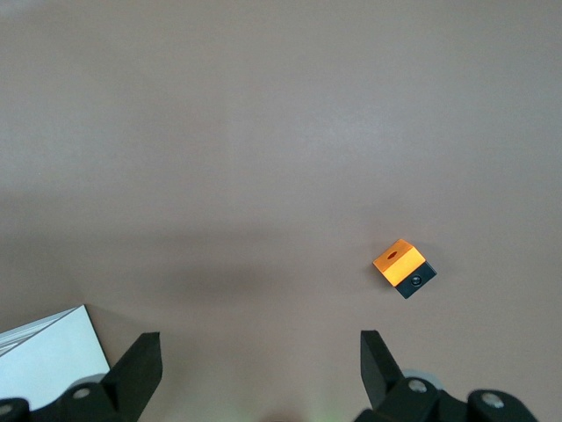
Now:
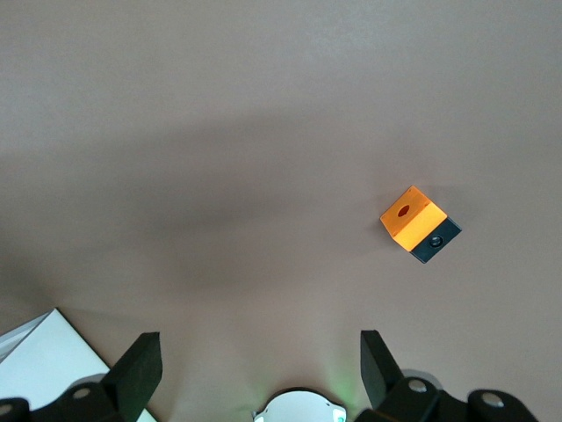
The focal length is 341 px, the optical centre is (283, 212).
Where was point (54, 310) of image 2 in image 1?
[81, 307]
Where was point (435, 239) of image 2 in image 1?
[415, 279]
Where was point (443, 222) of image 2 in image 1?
[422, 265]
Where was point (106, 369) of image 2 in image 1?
[107, 369]
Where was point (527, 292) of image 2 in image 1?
[494, 349]
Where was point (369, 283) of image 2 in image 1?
[358, 320]
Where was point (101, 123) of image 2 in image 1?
[170, 155]
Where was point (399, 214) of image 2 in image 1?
[388, 258]
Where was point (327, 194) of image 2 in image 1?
[332, 236]
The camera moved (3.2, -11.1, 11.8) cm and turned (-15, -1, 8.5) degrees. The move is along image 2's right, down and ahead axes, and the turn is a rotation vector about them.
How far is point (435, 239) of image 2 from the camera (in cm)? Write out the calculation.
Match in image 1: (415, 279)
Lens distortion: small
Corrected for the turn = (415, 279) rotated by (15, 1, -8.5) degrees = (422, 169)
Disparity in y = 169 - 239 = -70 px
Pixels from centre = 169 - 212 = -43 px
Depth = (focal length · move down - pixels from centre · move ahead) / disparity = (341 · (-11.1) - (-43) · 11.8) / (-70) = (-3785.1 - (-507.4)) / (-70) = -3277.7 / (-70) = 46.8 cm
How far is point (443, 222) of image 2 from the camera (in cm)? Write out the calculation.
Match in image 1: (422, 265)
Lens distortion: small
Corrected for the turn = (422, 265) rotated by (15, 1, -8.5) degrees = (429, 154)
Disparity in y = 154 - 222 = -68 px
Pixels from centre = 154 - 212 = -58 px
Depth = (focal length · move down - pixels from centre · move ahead) / disparity = (341 · (-11.1) - (-58) · 11.8) / (-68) = (-3785.1 - (-684.4)) / (-68) = -3100.7 / (-68) = 45.6 cm
